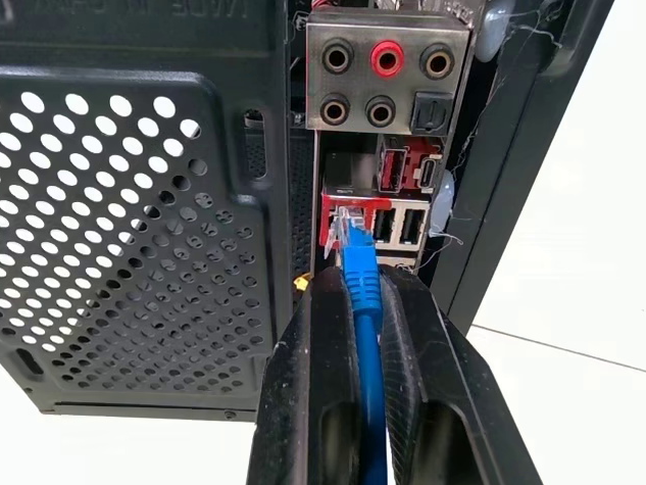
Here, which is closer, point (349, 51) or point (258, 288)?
point (349, 51)

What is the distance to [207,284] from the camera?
135 mm

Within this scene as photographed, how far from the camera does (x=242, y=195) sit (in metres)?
0.11

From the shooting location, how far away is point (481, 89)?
0.10 meters

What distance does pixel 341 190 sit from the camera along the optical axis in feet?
0.40

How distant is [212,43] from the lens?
8.7 cm

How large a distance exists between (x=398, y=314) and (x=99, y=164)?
0.09m

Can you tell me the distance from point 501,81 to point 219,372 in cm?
14.6

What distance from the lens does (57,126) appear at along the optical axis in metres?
0.10

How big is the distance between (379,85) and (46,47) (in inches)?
3.00

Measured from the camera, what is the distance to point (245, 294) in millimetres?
137

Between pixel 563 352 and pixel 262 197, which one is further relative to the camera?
pixel 563 352

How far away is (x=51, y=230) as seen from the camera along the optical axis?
121mm

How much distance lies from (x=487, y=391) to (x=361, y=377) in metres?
0.02

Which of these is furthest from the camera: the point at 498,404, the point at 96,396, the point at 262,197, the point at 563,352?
the point at 563,352

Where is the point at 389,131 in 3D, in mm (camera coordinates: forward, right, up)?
(107, 18, 29)

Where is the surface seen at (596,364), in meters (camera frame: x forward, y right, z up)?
(0.222, 0.151, -0.067)

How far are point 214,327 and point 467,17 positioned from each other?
0.412 ft

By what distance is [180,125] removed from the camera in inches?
3.90

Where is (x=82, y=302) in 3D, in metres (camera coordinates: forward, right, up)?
(0.141, -0.086, -0.021)

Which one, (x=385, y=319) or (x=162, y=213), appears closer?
(x=385, y=319)

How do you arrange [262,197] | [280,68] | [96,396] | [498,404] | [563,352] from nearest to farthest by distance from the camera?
[498,404], [280,68], [262,197], [96,396], [563,352]
